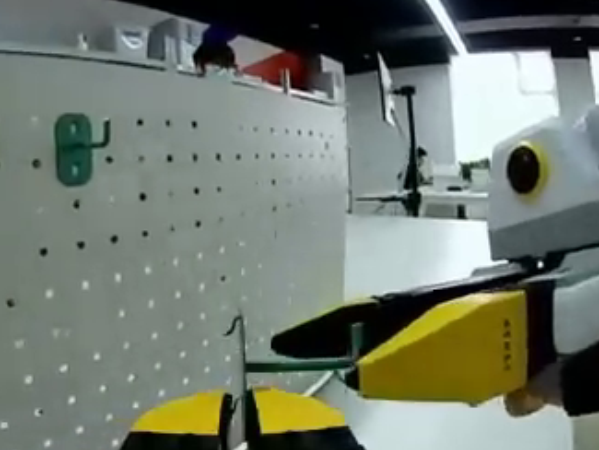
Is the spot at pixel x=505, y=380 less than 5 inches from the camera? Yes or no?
Yes

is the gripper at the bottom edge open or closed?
closed on a thin piece

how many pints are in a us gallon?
8 pints

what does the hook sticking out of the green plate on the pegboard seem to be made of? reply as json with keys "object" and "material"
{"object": "hook", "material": "metal"}

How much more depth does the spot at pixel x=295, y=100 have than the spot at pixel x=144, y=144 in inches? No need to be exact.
It's 6 inches deeper.

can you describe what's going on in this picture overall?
a pale board full of holes takes up the left side, with a green hook mounted near its top and assorted items along the ledge above. in front, yellow and black gripper jaws are around a thin hooked piece, with another yellow and black gripper reaching in from the right. behind them is a bright room with white surfaces, windows and a strip light on a dark ceiling.

